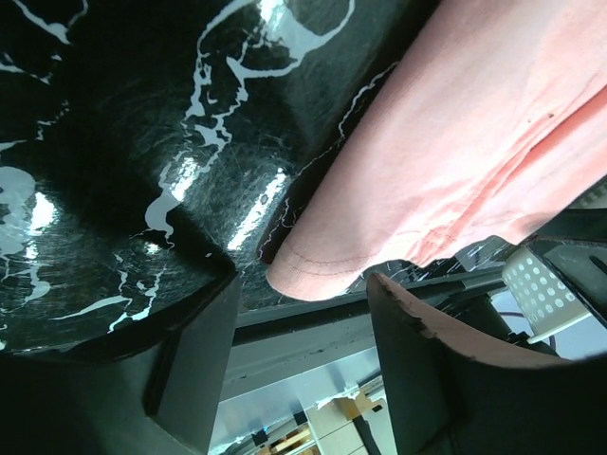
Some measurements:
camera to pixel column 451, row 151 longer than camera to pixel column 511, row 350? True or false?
True.
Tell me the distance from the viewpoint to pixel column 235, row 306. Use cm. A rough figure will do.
About 15 centimetres.
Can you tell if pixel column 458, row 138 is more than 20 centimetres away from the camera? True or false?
False.
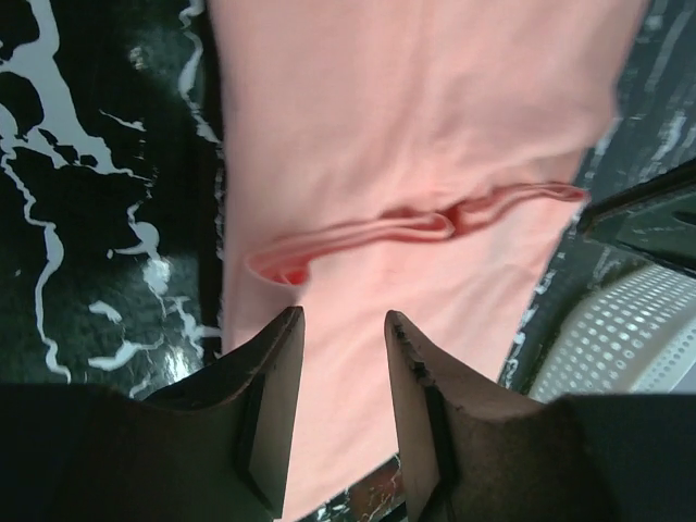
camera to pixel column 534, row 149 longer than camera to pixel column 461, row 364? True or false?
True.
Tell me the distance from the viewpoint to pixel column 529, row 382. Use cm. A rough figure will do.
About 47 centimetres.
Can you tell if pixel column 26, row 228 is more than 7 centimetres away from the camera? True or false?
True.
